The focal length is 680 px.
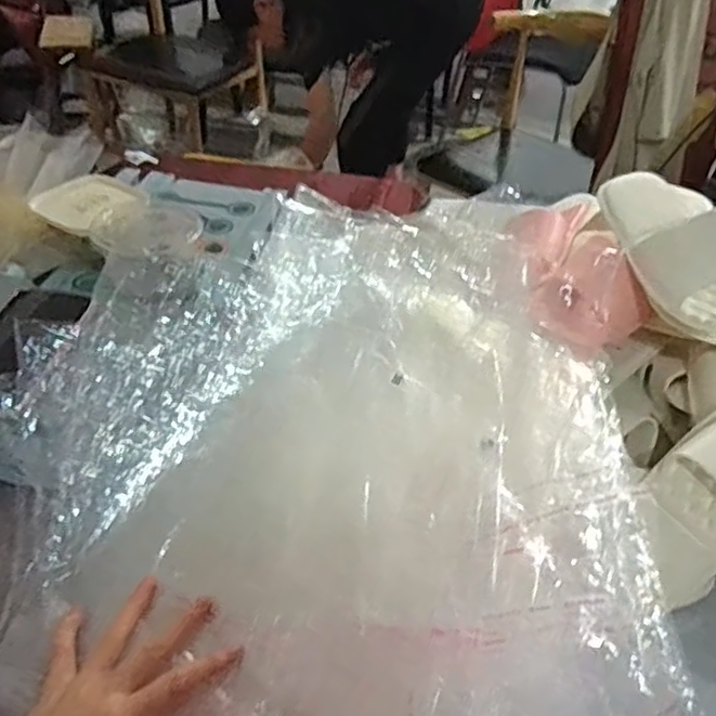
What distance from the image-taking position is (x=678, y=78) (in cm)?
133.1

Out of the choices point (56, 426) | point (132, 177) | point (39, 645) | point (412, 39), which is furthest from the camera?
point (412, 39)

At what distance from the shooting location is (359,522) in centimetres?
51.9

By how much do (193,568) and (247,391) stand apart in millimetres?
154

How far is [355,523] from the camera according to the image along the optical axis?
519 millimetres

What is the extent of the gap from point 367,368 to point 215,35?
2.265 m

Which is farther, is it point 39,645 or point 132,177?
point 132,177

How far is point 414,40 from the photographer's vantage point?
1.700 metres

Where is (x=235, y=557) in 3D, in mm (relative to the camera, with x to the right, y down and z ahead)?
(-96, 157, 531)

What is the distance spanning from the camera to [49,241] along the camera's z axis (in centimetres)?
77.9

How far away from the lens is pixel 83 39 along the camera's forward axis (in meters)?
2.247

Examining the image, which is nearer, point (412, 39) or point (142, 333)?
point (142, 333)

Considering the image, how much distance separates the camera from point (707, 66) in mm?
1360

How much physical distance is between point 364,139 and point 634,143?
692 mm

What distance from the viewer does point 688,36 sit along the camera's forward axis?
1316 mm

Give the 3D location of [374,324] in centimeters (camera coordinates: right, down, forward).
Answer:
(1.5, -2.9, 60.4)

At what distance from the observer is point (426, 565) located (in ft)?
1.583

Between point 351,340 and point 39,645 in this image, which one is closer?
point 39,645

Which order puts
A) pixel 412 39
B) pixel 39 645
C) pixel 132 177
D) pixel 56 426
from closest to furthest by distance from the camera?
pixel 39 645, pixel 56 426, pixel 132 177, pixel 412 39

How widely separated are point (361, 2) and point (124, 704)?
6.467ft

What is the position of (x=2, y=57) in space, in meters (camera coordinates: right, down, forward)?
(-1.209, -1.019, 2.472)

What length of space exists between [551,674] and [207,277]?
16.61 inches

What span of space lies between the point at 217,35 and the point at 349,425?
2.299m
